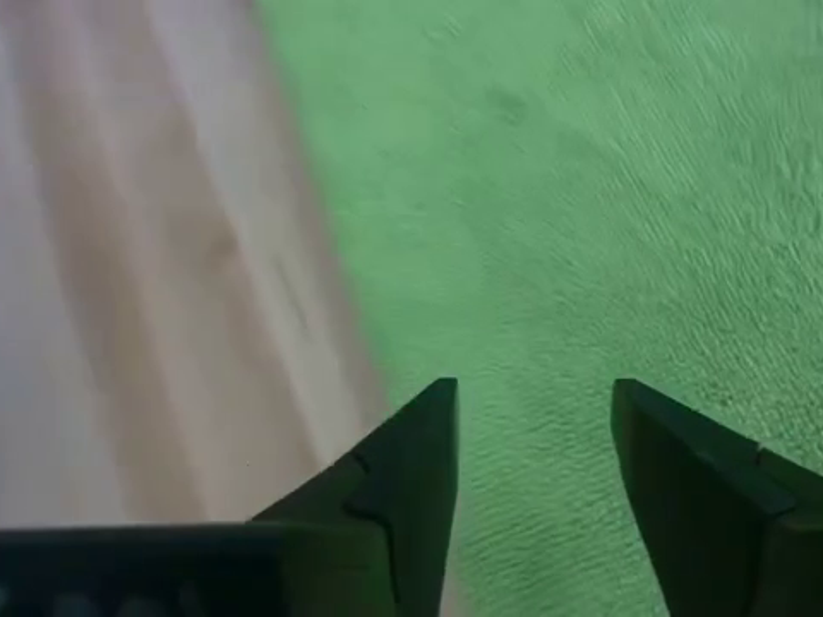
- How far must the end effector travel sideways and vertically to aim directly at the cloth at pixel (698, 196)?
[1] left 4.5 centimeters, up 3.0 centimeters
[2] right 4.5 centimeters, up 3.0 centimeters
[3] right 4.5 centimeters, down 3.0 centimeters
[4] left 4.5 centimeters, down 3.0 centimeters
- [2]
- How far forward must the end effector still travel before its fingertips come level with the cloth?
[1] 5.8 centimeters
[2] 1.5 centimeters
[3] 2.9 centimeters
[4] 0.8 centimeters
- [1]
